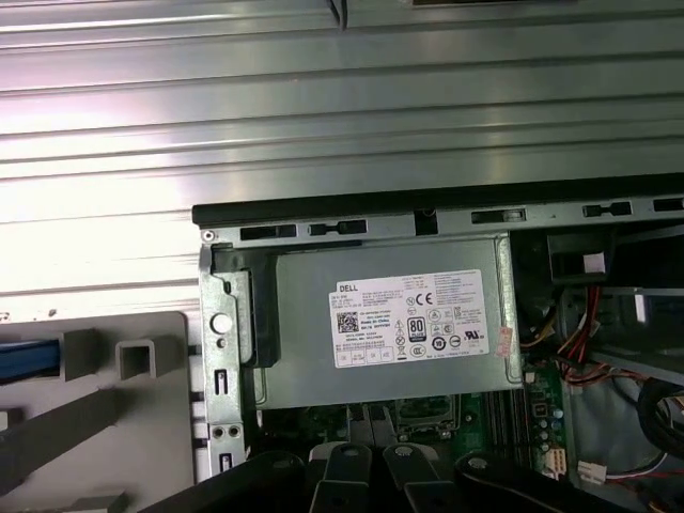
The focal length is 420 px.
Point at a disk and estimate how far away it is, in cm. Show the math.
Position in the image: (24, 362)
Edge pixels: (28, 341), (31, 377)
Size in the image = sqrt((31 - 28)^2 + (377 - 341)^2) = 36 px
Real size: about 2.6 cm
Depth = focal length * real size / size in the image = 420 * 2.6 / 36 = 30.3 cm
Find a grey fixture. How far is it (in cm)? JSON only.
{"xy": [161, 429], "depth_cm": 35.5}
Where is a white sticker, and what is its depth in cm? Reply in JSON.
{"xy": [412, 319], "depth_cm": 21.1}
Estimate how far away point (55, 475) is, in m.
0.35
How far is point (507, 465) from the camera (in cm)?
10.6
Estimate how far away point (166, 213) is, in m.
0.37
